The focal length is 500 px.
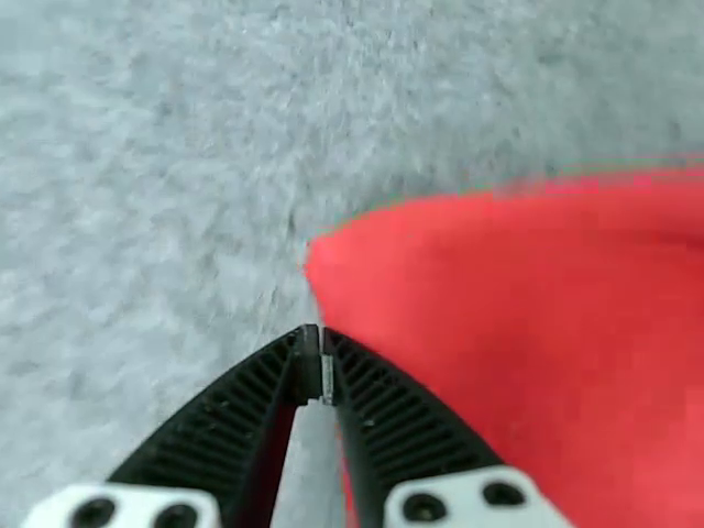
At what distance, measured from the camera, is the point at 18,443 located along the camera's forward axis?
171 millimetres

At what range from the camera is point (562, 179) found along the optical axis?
16.8 cm

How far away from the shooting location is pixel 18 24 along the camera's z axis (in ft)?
0.47

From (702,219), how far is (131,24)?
0.18 metres

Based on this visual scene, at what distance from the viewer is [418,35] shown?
152mm

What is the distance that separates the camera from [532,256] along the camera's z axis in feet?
0.51

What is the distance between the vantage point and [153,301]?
0.17m

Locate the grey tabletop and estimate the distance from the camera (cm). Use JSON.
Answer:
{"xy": [166, 165], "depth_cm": 15.6}

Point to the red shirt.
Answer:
[528,331]

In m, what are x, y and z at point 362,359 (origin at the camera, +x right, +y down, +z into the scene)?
(0.005, 0.023, 0.114)

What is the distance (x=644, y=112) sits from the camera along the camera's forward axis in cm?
16.3

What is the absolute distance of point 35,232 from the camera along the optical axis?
159 mm

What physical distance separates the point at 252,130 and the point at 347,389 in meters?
0.09

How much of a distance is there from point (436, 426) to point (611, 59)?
13.3 centimetres

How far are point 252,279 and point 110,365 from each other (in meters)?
0.06

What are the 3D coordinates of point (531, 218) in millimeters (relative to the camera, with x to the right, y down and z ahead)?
(59, -12, 155)
